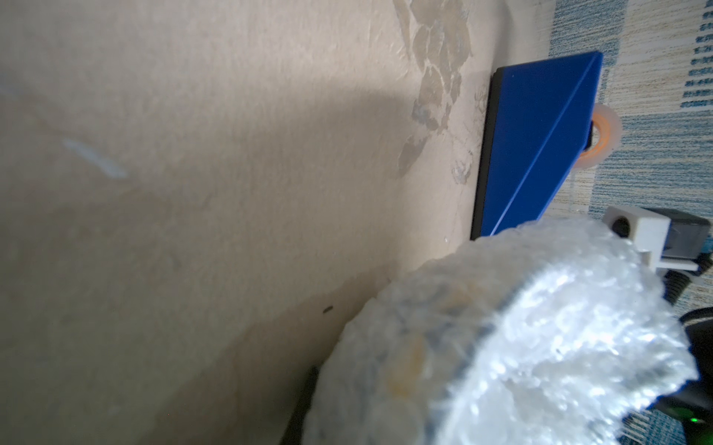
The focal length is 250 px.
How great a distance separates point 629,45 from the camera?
1.533ft

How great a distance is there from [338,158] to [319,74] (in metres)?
0.023

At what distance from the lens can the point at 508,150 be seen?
0.688ft

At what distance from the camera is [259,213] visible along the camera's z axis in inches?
2.55

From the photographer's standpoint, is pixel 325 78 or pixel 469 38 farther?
pixel 469 38

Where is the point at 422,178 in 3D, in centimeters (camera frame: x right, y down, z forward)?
(3.8, -1.9, 13.0)

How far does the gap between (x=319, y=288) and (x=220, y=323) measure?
0.104ft

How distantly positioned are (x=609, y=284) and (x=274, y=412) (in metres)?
0.112

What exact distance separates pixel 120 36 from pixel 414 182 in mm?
110

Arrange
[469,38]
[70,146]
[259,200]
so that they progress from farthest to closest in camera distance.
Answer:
[469,38] > [259,200] > [70,146]

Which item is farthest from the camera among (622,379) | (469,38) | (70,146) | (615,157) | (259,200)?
(615,157)

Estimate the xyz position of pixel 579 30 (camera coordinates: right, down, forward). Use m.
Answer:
(0.462, -0.350, 0.496)

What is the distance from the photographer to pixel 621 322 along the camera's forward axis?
0.080 metres

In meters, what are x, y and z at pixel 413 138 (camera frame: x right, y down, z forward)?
(0.031, -0.035, 0.117)

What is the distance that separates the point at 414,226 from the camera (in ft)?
0.436

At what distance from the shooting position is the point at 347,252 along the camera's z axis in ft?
0.306

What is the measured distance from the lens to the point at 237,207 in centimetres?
6.0

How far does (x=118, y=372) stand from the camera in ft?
0.160

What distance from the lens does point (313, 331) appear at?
86mm

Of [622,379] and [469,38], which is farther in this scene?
[469,38]

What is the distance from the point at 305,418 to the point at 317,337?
22 millimetres

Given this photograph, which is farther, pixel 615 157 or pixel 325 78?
pixel 615 157

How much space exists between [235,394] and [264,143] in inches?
2.51
